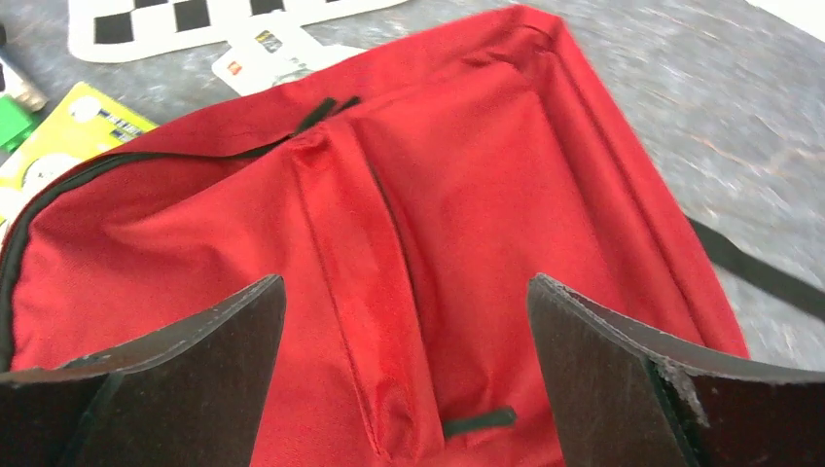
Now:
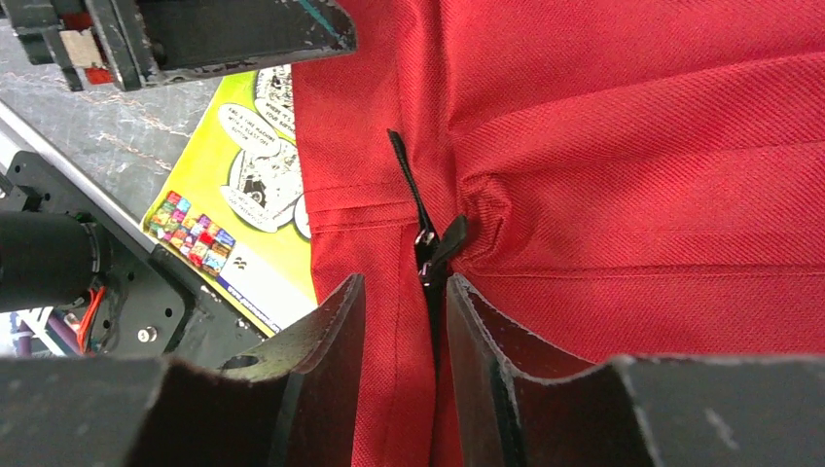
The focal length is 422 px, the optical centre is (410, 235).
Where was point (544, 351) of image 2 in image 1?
on the gripper
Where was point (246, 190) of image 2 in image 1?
out of view
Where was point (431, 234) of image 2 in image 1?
moved
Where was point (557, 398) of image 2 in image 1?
on the gripper
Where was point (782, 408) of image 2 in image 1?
on the gripper
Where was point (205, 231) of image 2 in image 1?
out of view
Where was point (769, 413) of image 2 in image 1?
on the gripper
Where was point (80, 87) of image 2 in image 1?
out of view
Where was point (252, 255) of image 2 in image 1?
out of view
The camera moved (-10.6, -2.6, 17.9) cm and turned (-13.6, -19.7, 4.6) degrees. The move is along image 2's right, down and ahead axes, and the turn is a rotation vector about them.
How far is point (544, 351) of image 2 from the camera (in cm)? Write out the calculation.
Same point in image 1: it moves with the camera, so can't triangulate
Depth by eye ≈ 8.1 cm
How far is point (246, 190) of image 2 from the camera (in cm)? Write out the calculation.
Same point in image 1: out of view, so can't triangulate
Depth by eye ≈ 23.1 cm
